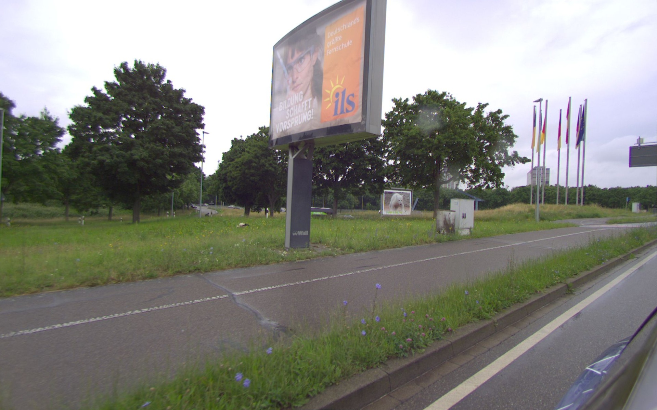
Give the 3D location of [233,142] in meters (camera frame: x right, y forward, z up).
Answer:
(-14.64, 55.01, 9.11)

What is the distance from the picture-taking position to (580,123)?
63974 mm

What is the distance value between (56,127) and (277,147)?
43693 millimetres

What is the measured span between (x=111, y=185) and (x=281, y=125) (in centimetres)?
2839

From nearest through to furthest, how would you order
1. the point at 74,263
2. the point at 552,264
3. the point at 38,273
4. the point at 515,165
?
the point at 38,273 → the point at 74,263 → the point at 552,264 → the point at 515,165

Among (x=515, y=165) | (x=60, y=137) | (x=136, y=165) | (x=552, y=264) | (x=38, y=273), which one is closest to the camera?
(x=38, y=273)

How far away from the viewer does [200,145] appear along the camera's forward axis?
3784 cm

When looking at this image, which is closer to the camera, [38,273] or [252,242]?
[38,273]

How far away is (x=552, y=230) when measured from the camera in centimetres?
1653

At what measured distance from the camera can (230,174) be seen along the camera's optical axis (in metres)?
45.1

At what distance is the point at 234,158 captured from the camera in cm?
5146

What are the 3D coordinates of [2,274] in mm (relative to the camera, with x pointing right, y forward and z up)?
(-4944, 5216, -1084)

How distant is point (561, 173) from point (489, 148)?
44.8 metres

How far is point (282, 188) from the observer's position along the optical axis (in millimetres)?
43483

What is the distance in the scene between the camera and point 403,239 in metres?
10.3

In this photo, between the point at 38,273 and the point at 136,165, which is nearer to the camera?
the point at 38,273

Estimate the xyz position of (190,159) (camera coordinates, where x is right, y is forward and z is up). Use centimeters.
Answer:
(-1294, 3280, 388)

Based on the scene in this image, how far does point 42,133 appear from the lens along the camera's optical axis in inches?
1562

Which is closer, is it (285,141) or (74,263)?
(74,263)

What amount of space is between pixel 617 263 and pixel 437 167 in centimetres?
2834

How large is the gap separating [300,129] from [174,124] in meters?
31.6

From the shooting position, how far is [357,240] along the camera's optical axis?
31.1ft

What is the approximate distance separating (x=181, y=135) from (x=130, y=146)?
413cm
